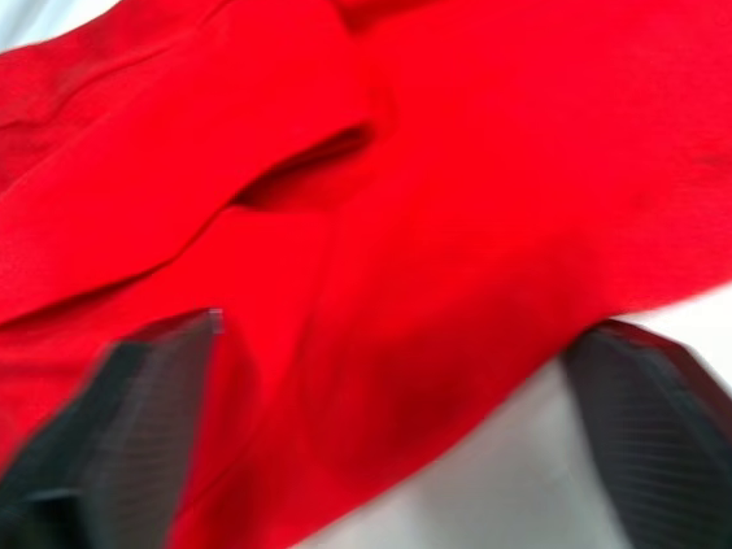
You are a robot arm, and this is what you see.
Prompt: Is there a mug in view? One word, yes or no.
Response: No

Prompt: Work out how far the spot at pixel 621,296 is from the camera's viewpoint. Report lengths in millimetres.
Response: About 89 mm.

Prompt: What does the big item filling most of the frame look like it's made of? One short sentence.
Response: It looks like it's made of soft fabric.

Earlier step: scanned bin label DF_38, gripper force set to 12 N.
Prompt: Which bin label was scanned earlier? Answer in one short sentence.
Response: The bin label scanned was DF_38.

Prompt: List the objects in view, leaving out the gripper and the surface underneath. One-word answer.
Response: Cloth

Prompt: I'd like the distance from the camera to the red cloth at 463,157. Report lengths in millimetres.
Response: Looks like 106 mm.

